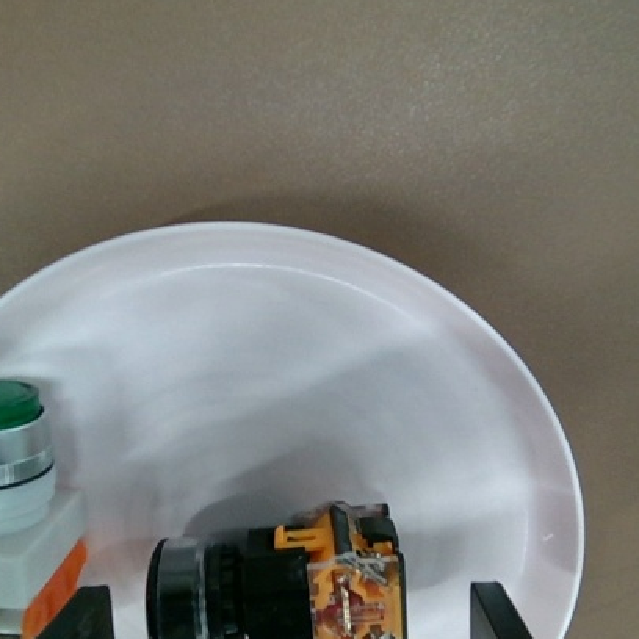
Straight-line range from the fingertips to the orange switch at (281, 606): 0.006 metres.
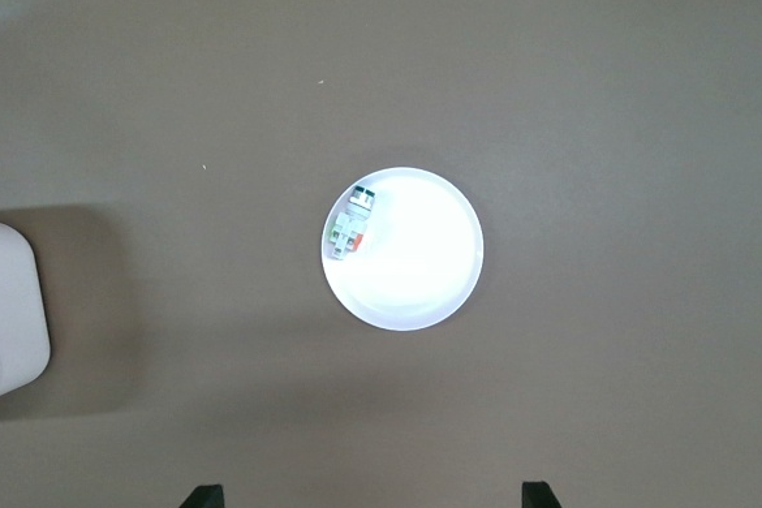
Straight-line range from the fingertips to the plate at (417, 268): 0.442 metres.
